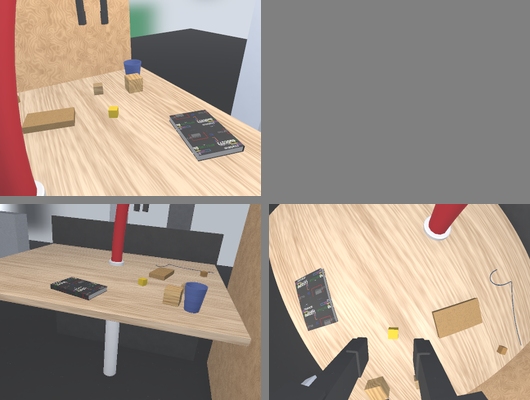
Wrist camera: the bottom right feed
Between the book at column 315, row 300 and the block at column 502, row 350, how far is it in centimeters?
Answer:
67.6
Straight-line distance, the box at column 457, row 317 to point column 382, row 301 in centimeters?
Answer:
23.4
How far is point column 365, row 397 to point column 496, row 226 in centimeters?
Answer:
83.7
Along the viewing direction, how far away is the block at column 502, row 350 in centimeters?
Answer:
40.8
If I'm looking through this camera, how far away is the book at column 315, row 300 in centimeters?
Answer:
41.6
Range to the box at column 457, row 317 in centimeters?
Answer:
40.7
